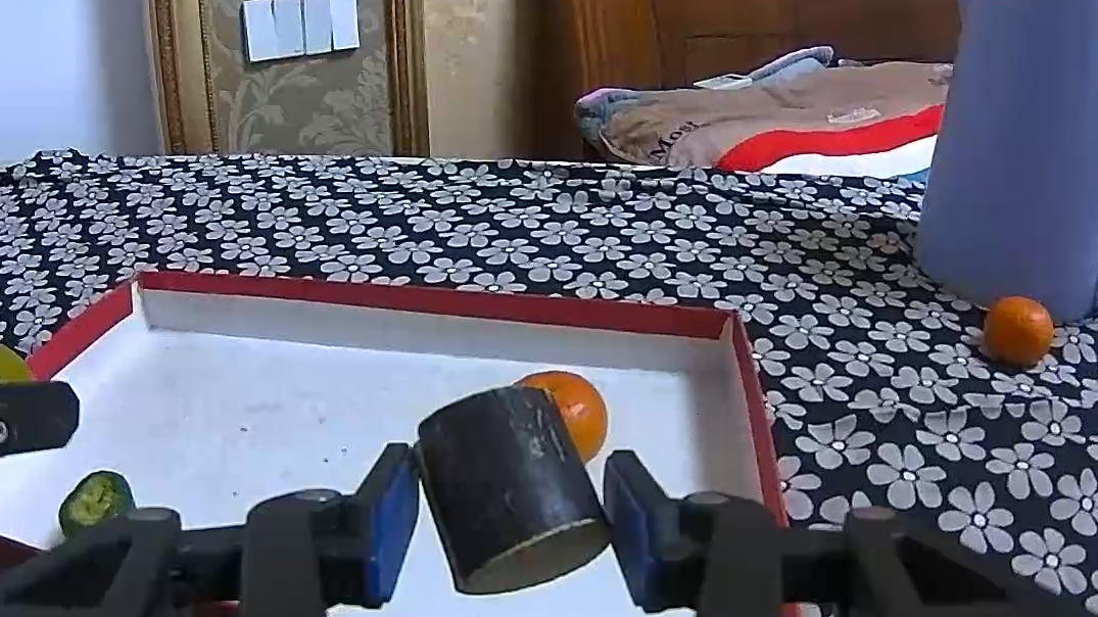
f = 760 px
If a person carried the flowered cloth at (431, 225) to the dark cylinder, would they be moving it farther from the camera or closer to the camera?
closer
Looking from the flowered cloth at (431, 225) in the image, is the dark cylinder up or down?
down
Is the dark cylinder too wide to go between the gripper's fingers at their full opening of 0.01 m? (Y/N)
Y
